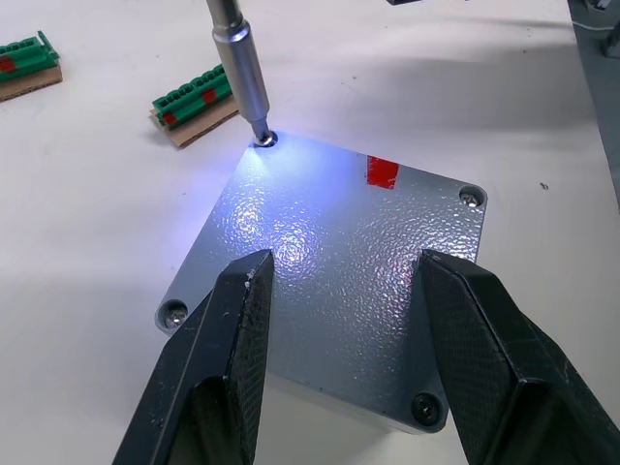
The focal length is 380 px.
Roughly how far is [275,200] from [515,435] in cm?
7.8

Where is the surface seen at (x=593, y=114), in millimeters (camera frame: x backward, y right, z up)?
(-203, 153, 64)

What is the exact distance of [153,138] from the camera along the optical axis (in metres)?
0.197

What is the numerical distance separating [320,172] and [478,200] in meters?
0.048

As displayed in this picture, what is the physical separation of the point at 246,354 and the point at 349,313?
3.5 centimetres

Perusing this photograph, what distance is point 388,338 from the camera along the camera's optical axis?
0.092m

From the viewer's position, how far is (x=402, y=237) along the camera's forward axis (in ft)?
0.338

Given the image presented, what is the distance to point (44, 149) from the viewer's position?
19.4 centimetres

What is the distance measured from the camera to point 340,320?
0.313ft

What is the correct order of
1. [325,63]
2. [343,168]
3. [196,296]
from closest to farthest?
1. [196,296]
2. [343,168]
3. [325,63]

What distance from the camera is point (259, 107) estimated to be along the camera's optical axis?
108 millimetres

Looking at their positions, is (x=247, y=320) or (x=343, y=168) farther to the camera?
(x=343, y=168)

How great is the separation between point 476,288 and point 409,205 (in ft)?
0.159

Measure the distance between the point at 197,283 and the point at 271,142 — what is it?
0.051 metres

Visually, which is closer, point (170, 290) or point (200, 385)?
point (200, 385)

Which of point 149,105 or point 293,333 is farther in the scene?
point 149,105

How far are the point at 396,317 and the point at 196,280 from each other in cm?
5.2

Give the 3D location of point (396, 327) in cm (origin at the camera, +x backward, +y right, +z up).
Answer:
(-9.3, 2.1, -2.3)

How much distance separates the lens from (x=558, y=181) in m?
0.183

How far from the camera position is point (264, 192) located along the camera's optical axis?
11.5cm

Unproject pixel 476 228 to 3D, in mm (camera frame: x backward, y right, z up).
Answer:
(-105, 46, 1)

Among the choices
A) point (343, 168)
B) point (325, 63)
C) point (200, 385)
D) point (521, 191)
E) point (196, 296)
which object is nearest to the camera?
point (200, 385)

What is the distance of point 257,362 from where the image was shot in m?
0.077
